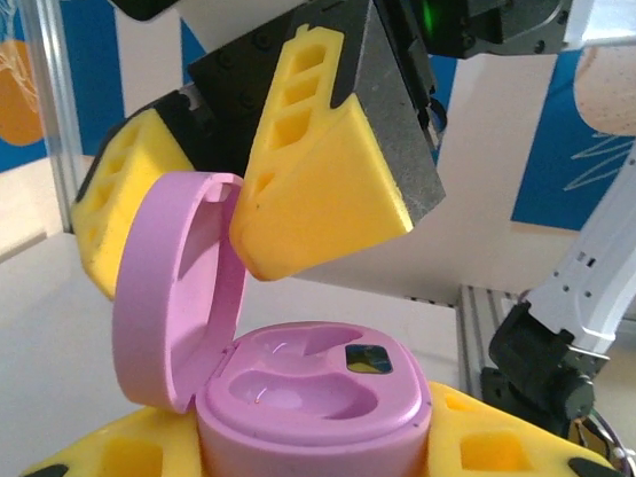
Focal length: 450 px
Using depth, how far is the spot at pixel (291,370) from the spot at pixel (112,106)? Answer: 81.1 cm
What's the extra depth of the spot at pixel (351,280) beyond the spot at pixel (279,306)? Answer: 14.6 cm
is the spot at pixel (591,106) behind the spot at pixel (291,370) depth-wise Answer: Yes
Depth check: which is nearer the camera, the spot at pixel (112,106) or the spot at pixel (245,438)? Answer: The spot at pixel (245,438)
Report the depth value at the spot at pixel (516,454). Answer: 6.7 cm
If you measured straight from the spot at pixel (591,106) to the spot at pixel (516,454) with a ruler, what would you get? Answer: 67.3 cm
